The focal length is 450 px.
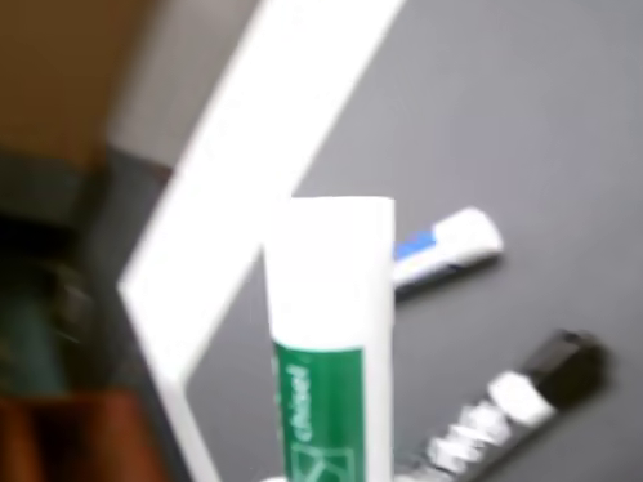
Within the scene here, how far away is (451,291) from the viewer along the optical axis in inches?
7.09

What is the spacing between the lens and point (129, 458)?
1.04m

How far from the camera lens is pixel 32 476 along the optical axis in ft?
2.98

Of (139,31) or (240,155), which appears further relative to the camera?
(139,31)

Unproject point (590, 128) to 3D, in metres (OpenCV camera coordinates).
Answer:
(0.094, -0.039, 0.153)

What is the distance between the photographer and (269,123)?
0.27 meters

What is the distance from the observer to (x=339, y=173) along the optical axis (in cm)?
23.0

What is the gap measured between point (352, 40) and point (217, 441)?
238 mm

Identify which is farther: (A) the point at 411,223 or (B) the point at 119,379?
(B) the point at 119,379

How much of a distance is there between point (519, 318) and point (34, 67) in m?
0.41

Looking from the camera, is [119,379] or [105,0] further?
[119,379]

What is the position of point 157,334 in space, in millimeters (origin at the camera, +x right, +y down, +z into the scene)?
(-117, 67, 328)

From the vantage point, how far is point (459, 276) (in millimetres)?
179

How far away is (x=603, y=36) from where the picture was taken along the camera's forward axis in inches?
6.10

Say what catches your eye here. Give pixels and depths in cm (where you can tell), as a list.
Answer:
- black-capped Expo marker (521, 405): 14.3 cm
- blue-capped Expo marker (446, 245): 17.1 cm
- green marker (330, 340)

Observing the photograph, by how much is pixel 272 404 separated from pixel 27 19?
0.34 meters

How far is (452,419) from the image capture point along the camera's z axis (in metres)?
0.16

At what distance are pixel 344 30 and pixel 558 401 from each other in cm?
20.0
